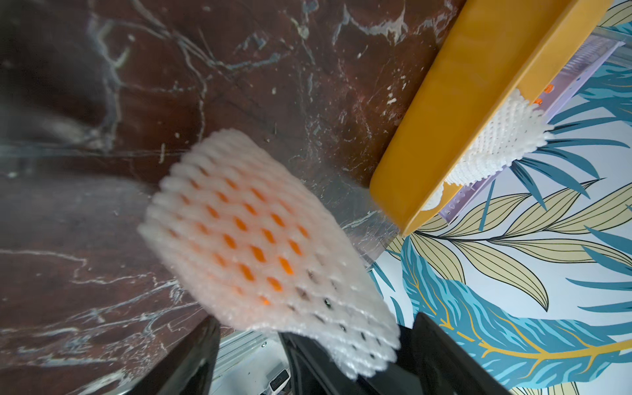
Question: How far apart sideways are the gripper tips and the yellow tray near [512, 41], and in what direction?
[A] 5 inches left
[B] 5 inches right
Answer: B

Question: My camera shows the yellow tray; should I move up or down in this frame to point straight at it?
[A] up
[B] down
Answer: A

Question: How far forward of the tool tip is the yellow tray, along the tool axis?
[A] 1 inch
[B] 4 inches
[C] 2 inches
Answer: B

